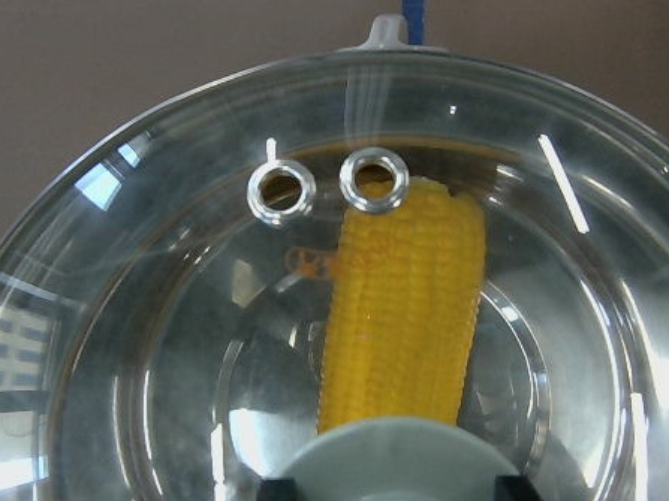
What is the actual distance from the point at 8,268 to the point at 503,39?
0.224 meters

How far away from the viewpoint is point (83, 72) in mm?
309

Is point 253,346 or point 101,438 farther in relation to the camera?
point 253,346

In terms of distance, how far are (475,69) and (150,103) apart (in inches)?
6.64

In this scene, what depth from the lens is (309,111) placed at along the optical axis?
200 mm

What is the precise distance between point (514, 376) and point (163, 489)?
14.0cm

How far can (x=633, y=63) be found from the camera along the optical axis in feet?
0.996

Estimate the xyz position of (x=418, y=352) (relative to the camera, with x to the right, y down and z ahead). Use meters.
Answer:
(0.028, 0.034, 0.228)

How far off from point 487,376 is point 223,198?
0.134 m

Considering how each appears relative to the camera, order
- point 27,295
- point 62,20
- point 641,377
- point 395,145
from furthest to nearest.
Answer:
1. point 62,20
2. point 641,377
3. point 395,145
4. point 27,295

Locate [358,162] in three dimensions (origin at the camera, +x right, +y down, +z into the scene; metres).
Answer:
(0.007, -0.027, 0.211)

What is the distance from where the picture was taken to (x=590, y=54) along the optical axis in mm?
304

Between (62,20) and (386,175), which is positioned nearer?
(386,175)

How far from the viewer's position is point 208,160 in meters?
0.202

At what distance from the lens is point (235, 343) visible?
0.859ft

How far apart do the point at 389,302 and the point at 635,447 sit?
102mm

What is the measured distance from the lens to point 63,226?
0.603 feet

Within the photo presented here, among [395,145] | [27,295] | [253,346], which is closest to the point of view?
[27,295]

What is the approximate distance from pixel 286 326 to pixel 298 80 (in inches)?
4.37

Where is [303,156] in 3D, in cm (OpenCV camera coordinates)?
(-1.0, -2.9, 21.0)

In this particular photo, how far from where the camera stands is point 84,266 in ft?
0.635

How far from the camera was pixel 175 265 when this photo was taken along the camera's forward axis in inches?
8.61

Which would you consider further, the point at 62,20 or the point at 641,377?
the point at 62,20
